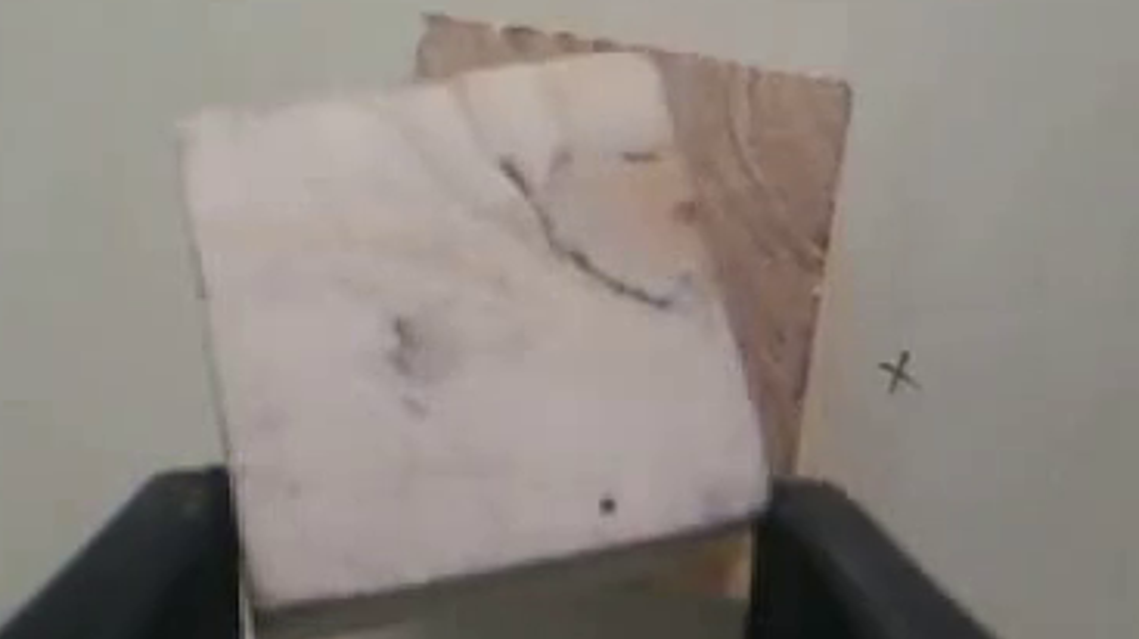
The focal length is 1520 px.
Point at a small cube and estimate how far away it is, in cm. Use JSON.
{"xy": [476, 358], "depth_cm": 11.6}
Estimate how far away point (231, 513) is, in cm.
11.5
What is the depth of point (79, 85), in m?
0.37
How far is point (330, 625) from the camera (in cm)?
11.4
